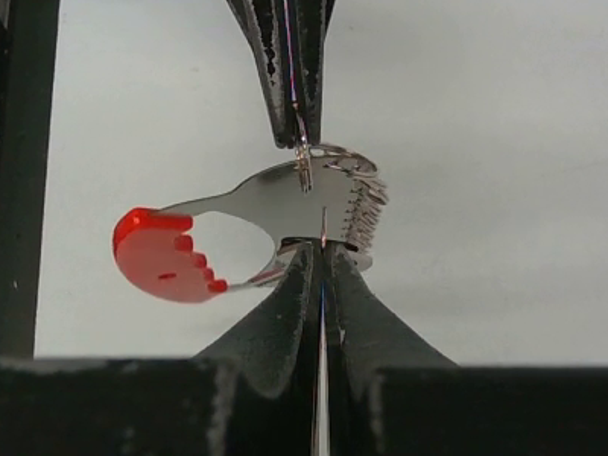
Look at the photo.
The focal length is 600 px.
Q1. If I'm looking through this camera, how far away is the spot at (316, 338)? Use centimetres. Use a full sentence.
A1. Measured from the camera, the spot at (316, 338) is 9.5 centimetres away.

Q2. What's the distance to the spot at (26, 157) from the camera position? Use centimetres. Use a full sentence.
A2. In camera coordinates, the spot at (26, 157) has a depth of 40.1 centimetres.

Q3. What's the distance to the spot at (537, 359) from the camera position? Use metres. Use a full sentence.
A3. Relative to the camera, the spot at (537, 359) sits at a depth of 0.395 metres.

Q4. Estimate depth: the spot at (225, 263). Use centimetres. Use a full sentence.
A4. The spot at (225, 263) has a depth from the camera of 38.8 centimetres.

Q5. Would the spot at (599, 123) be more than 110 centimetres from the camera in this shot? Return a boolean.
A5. false

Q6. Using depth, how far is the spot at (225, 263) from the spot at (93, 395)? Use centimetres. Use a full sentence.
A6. The vector from the spot at (225, 263) to the spot at (93, 395) has a length of 35.6 centimetres.

